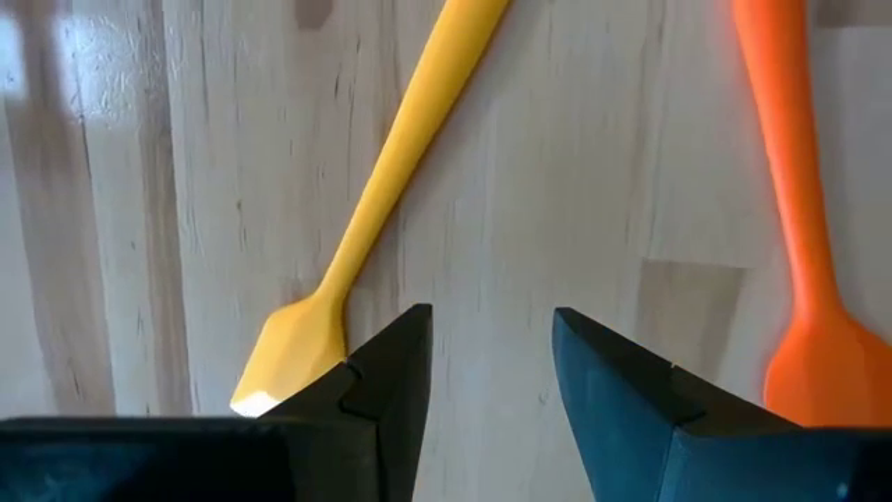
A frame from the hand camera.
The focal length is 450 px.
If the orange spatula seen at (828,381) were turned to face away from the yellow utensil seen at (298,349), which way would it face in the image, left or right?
right
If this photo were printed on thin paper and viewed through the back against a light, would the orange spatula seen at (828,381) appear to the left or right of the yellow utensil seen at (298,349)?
left
